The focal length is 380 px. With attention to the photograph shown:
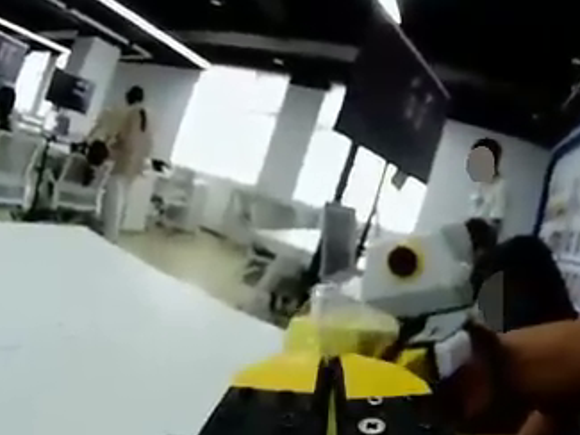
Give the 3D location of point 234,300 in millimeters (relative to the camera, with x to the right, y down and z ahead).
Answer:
(-483, 718, 3199)

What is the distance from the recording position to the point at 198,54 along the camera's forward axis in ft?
17.093

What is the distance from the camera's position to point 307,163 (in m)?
5.000

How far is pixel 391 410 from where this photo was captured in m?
0.074

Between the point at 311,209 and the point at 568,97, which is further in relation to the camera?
the point at 311,209

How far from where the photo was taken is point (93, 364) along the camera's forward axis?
1.715 feet

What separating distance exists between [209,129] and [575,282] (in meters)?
5.046

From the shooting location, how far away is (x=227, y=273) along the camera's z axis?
3.913 meters

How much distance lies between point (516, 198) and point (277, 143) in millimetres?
3241

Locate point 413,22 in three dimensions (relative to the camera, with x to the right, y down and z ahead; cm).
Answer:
(108.6, -175.3, 294.7)

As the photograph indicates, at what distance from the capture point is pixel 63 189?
271.5 cm

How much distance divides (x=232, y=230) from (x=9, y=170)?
123.72 inches

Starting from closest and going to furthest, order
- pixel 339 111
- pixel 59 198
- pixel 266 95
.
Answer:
pixel 339 111, pixel 59 198, pixel 266 95

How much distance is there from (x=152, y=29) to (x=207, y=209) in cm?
248.8

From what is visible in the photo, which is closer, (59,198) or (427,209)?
(59,198)

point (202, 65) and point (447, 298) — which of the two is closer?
point (447, 298)

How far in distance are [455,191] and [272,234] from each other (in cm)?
280.5

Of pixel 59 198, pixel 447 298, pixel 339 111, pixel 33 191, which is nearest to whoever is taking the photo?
pixel 447 298

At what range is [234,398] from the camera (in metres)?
0.084

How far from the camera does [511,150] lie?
404.9cm

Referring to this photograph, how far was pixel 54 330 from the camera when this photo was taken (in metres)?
0.558

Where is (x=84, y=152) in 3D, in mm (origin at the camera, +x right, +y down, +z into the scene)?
(-1725, -491, 2789)

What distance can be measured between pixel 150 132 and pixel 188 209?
5.048 ft
